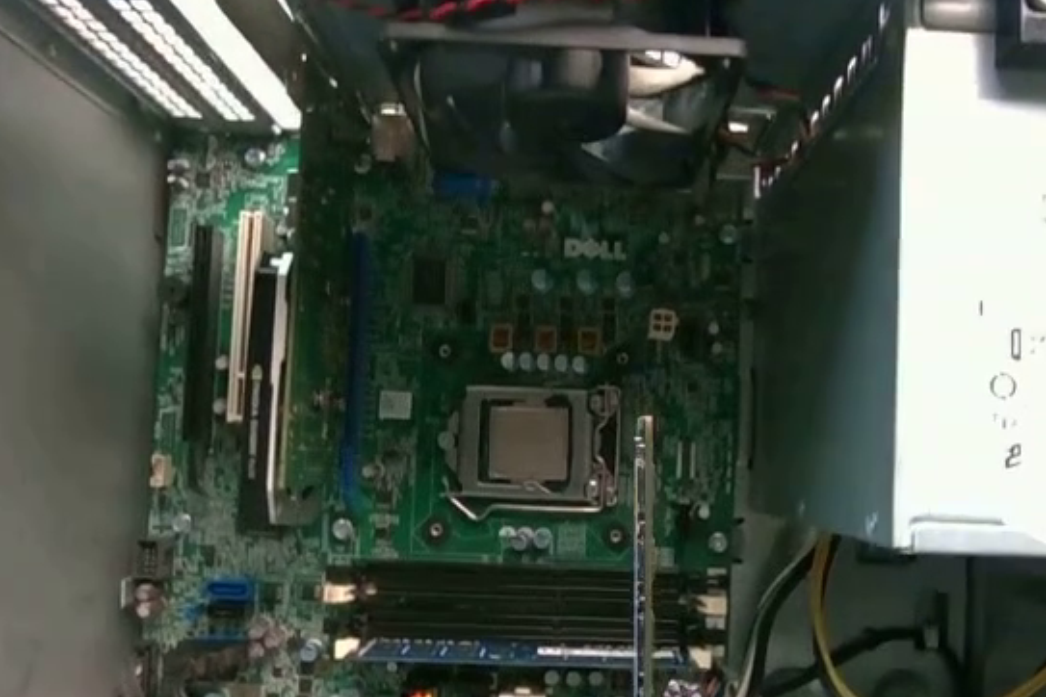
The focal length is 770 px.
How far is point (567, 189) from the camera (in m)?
0.329
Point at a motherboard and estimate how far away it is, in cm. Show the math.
Pixel: (413, 357)
Edges: (156, 400), (737, 454)
Size in pixels = √((737 - 156)² + (454 - 400)²) = 584 px
Physical size ≈ 24.5 cm
Distance from the camera = focal length × physical size / size in pixels = 770 × 24.5 / 584 = 32.3 cm
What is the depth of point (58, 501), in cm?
26.6
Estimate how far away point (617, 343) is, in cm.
32.5
